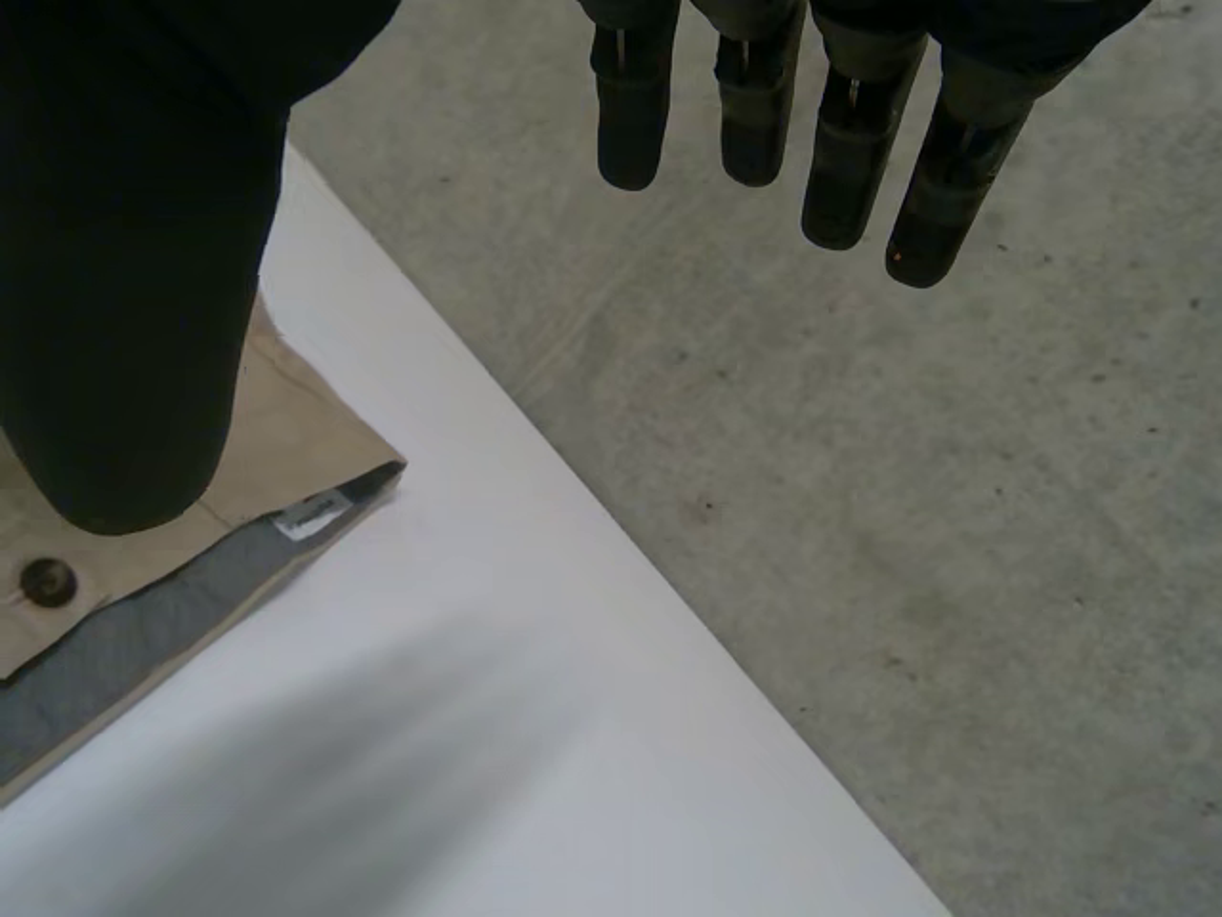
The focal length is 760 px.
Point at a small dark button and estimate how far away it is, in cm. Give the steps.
Location: (48, 581)
Edges: (48, 558), (48, 606)
Size in the image = 606 - 558 = 48 px
Actual size ≈ 2.0 cm
Distance from the camera = focal length × actual size / size in the image = 760 × 2.0 / 48 = 31.7 cm
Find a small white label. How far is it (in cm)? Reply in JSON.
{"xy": [302, 520], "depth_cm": 40.5}
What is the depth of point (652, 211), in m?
0.682
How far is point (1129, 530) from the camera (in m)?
0.552
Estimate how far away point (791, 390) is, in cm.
64.6
